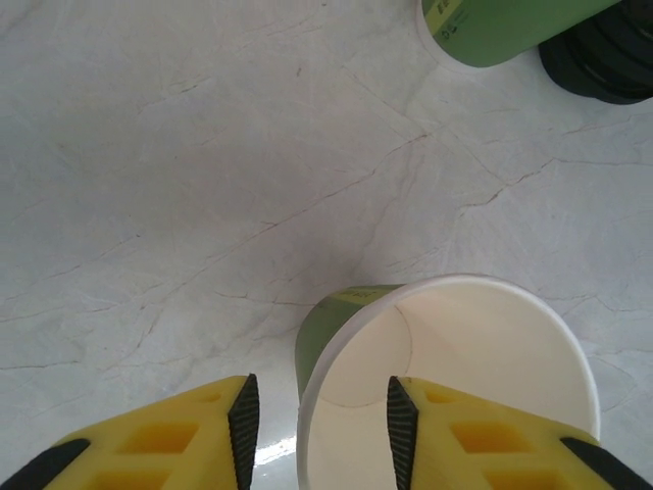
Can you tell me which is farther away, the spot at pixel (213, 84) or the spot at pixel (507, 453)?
Probably the spot at pixel (213, 84).
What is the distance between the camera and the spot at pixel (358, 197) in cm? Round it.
It's 21 centimeters away.
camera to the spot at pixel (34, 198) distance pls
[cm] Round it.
Somewhere near 19 centimeters.
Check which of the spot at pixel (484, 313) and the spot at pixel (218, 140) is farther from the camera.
The spot at pixel (218, 140), by depth.
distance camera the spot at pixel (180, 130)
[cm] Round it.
That's 20 centimeters.
